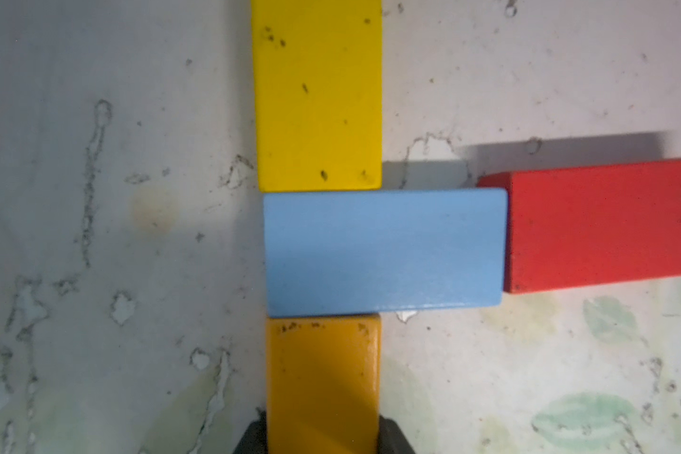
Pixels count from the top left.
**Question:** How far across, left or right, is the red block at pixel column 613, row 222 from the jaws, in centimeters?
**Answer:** Right by 7.4 centimeters.

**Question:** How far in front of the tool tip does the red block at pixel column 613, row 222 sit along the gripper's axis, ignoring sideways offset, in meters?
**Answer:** Roughly 0.011 meters.

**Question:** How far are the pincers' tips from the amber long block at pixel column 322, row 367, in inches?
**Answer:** Roughly 1.1 inches.

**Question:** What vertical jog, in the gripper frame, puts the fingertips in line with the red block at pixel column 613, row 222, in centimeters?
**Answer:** Up by 5.5 centimeters.

